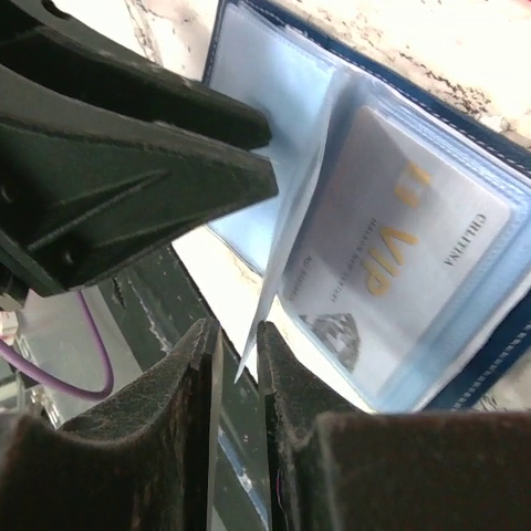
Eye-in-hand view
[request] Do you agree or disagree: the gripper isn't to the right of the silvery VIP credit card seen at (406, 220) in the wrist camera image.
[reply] agree
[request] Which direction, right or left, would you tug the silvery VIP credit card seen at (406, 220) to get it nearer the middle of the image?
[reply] left
